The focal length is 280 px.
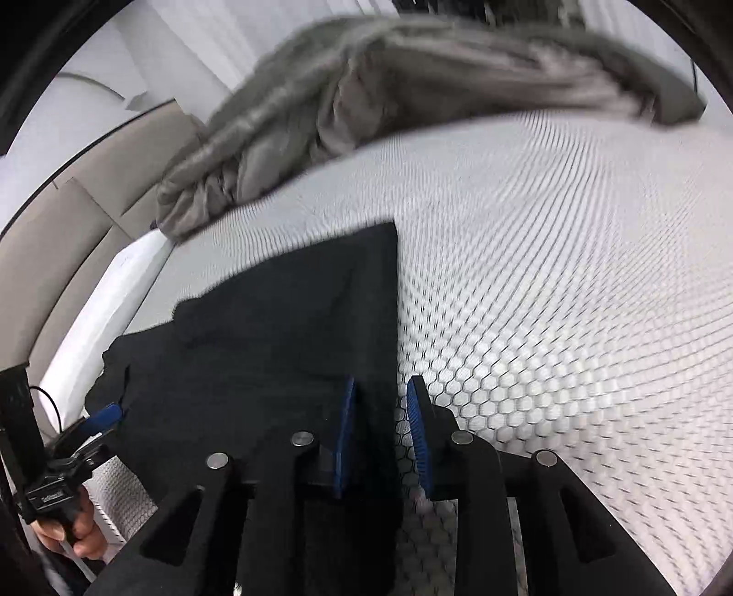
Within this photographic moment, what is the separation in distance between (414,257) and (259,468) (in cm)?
18.2

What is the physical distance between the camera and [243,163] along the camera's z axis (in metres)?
0.495

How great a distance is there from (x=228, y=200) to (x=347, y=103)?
13.70 inches

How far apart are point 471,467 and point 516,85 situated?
0.579 metres

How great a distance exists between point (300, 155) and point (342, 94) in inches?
6.52

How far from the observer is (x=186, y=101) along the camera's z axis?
116.7 centimetres

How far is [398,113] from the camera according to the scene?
48.0cm

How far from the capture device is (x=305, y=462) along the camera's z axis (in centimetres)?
6.9

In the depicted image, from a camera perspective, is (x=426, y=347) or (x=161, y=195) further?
(x=161, y=195)

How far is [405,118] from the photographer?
488 mm

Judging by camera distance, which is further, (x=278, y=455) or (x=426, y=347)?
(x=426, y=347)

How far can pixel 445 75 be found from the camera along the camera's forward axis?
35.4 centimetres

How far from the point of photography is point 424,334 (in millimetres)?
162

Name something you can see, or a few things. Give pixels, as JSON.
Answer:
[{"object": "beige padded panel", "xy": [69, 206]}, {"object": "pants", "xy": [275, 321]}, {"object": "bed", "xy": [550, 321]}, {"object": "white pillow", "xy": [115, 312]}]

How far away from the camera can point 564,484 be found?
5.0 centimetres

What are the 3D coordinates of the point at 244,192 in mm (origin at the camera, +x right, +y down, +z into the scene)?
(-289, -257, 544)

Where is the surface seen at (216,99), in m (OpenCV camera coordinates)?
(-1.010, -1.336, 1.219)

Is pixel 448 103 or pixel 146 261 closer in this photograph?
pixel 448 103
